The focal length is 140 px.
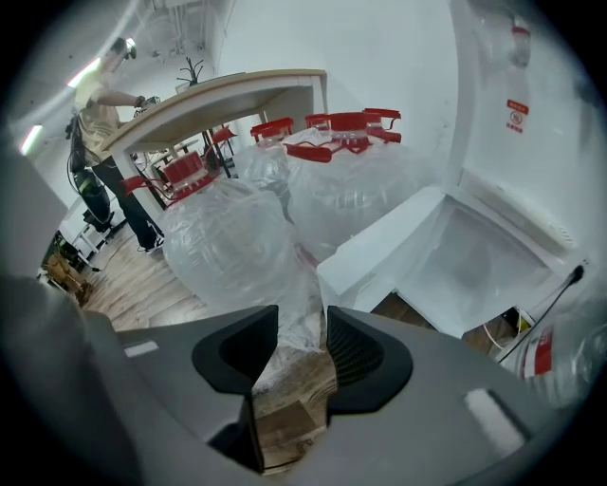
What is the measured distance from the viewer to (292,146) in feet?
0.672

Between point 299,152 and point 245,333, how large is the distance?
0.744 ft

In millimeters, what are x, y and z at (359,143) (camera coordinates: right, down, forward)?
(87, -149, 192)

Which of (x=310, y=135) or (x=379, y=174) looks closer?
(x=379, y=174)

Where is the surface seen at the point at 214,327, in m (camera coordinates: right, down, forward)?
(-0.046, 0.045, 0.060)

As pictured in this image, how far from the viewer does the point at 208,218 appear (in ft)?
0.613

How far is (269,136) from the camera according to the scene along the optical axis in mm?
298

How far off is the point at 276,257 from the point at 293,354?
343mm

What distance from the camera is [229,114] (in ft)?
3.429

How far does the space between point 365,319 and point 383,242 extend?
102 mm

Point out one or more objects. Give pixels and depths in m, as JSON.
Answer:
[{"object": "bottles", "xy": [237, 248], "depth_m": 0.213}]

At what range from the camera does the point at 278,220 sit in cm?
24.5

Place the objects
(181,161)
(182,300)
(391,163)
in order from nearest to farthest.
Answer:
1. (181,161)
2. (391,163)
3. (182,300)

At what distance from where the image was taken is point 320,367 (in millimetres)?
335

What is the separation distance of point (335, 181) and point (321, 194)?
2.7 centimetres

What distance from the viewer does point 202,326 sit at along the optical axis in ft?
0.190

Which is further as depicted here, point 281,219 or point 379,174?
point 281,219

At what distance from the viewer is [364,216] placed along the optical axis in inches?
9.02
